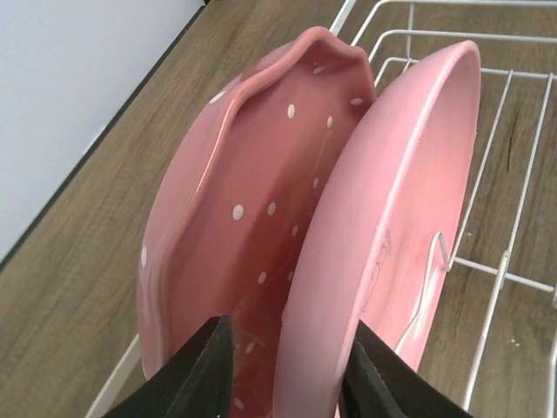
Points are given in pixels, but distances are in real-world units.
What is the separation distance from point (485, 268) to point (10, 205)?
0.493 meters

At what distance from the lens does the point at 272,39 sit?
0.454 meters

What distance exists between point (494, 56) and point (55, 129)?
50.9 centimetres

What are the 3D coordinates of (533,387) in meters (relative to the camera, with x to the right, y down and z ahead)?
(0.155, 0.109, 0.209)

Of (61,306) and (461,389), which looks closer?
(461,389)

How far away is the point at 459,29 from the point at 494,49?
1.96 inches

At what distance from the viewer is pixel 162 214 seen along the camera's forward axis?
0.319ft

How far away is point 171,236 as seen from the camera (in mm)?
91

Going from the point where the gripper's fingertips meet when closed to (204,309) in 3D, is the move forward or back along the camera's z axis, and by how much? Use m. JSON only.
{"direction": "forward", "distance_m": 0.027}

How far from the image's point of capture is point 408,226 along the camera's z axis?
0.655ft

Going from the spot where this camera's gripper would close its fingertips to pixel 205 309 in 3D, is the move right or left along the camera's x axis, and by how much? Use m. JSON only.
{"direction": "left", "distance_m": 0.028}

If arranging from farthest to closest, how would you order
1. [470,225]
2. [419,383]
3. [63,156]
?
1. [63,156]
2. [470,225]
3. [419,383]

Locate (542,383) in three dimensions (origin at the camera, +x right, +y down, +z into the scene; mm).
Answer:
(161, 106, 209)

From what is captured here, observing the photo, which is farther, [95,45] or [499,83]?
[95,45]

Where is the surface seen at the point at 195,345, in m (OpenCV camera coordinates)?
(-0.019, 0.029, 0.075)

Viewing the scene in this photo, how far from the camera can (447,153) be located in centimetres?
18.9

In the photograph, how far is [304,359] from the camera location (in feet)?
0.237

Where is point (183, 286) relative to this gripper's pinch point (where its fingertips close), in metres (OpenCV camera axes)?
(-0.033, -0.011, 0.015)

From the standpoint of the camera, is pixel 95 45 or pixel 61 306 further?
pixel 95 45

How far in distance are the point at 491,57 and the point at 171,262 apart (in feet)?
1.278

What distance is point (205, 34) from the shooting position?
503 mm

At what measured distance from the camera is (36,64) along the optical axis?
1.264 feet

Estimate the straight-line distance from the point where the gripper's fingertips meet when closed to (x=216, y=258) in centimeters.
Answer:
4.3

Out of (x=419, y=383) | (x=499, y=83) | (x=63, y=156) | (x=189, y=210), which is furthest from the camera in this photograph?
(x=63, y=156)

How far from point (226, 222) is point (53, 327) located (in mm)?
294

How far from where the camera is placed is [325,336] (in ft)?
0.230

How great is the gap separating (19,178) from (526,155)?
1.738 ft
